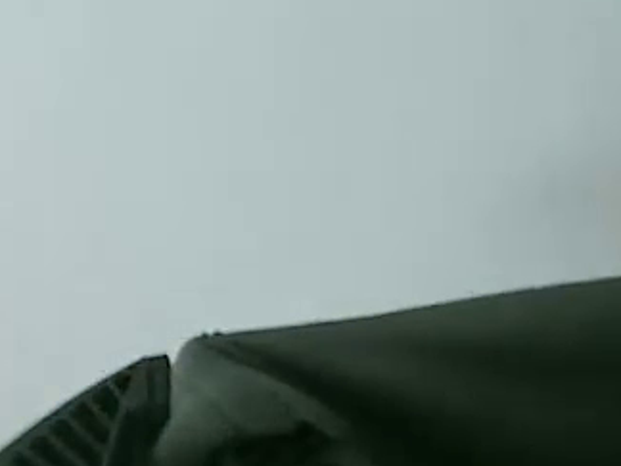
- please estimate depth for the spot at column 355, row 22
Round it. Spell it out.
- Forty-seven centimetres.
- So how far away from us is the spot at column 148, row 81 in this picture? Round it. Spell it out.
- Fifty centimetres.
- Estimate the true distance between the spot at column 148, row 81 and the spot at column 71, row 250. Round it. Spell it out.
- Fourteen centimetres.
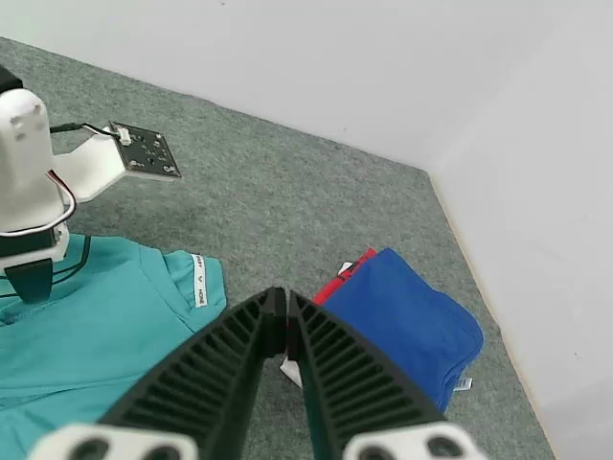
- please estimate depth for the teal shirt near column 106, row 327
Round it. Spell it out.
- Thirty-three centimetres.
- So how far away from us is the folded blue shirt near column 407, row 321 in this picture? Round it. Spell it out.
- Forty-two centimetres.
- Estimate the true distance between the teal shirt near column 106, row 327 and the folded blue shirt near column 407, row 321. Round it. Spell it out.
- Twenty-seven centimetres.
